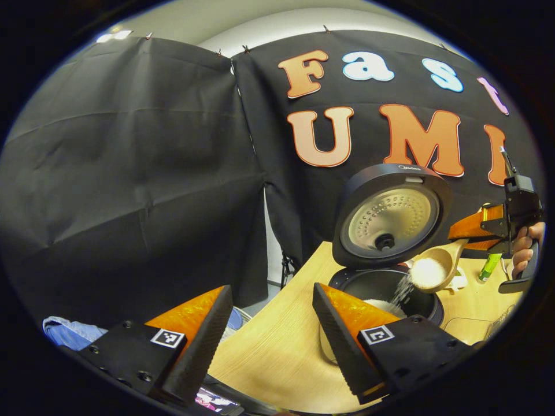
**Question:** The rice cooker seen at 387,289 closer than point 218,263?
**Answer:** yes

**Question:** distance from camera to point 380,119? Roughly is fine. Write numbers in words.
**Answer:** twenty-three inches

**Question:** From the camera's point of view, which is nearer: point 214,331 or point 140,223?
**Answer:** point 214,331

